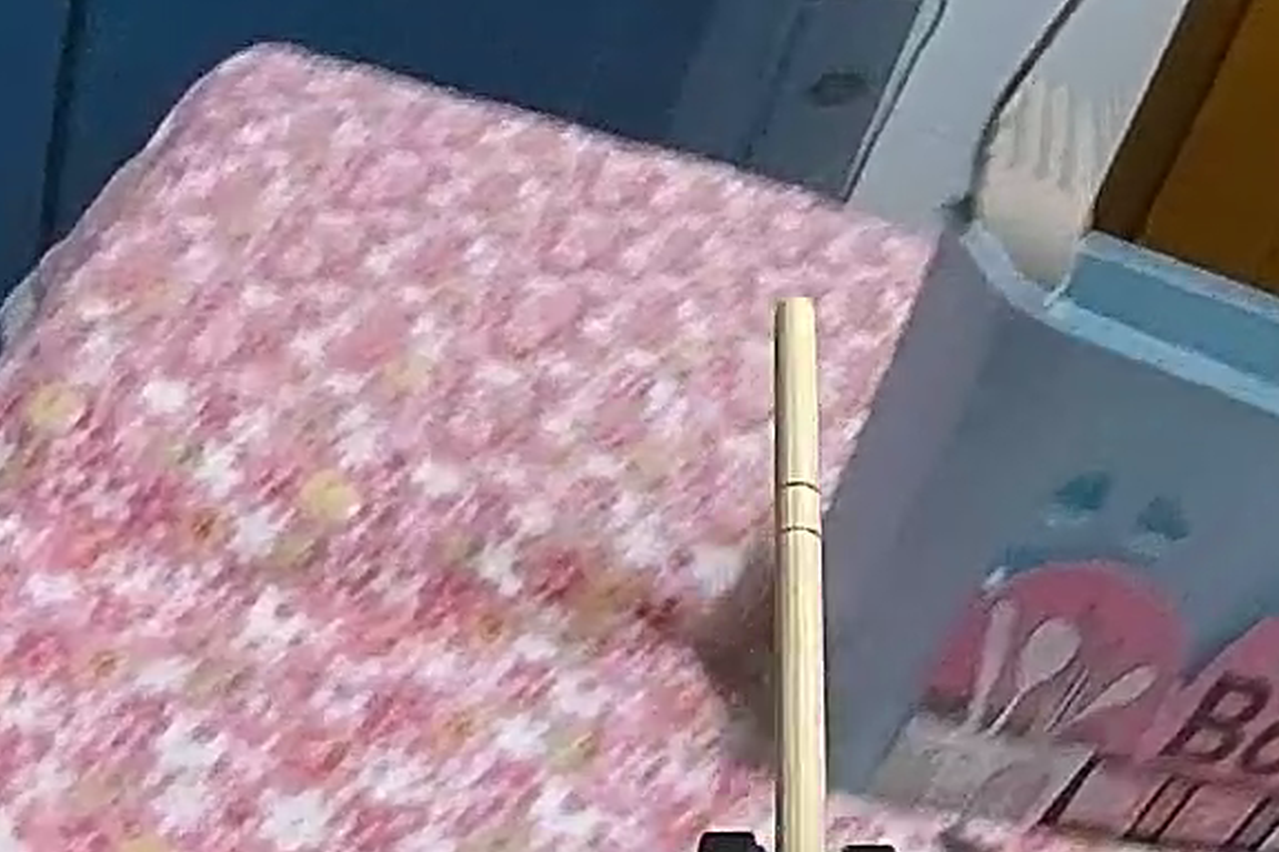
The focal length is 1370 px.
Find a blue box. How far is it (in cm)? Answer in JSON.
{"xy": [1211, 589], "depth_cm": 26.2}
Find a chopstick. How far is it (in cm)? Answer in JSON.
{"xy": [796, 611], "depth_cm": 13.8}
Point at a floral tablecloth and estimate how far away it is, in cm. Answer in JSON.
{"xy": [200, 744], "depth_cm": 22.4}
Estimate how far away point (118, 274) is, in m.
0.321
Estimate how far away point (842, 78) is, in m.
1.422
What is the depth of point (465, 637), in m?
0.282
